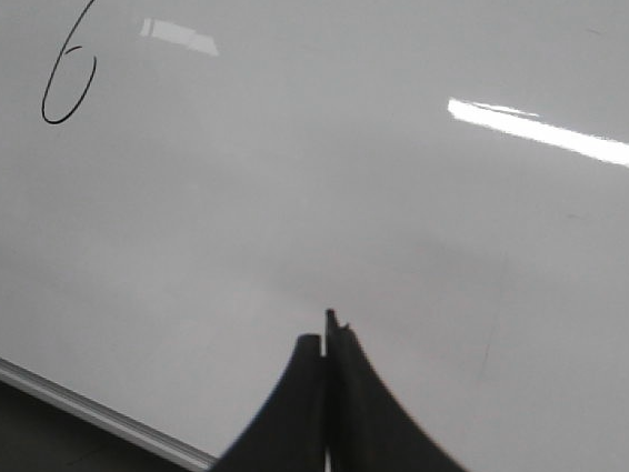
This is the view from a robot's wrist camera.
(1) Would point (527, 171) be more than 30 in from the camera in this shot? (Y/N)
Solution: N
(2) Given 6 in, is point (530, 108) nearer the camera than that? (Y/N)
Solution: N
(3) Is point (215, 111) at a shallower depth than point (531, 61)? (Y/N)
Solution: N
(4) Who's closer to the camera, point (275, 210) or point (557, 37)?
Solution: point (557, 37)
(5) What is the depth value of point (226, 176)? Give it in inches.
Solution: 14.9 in
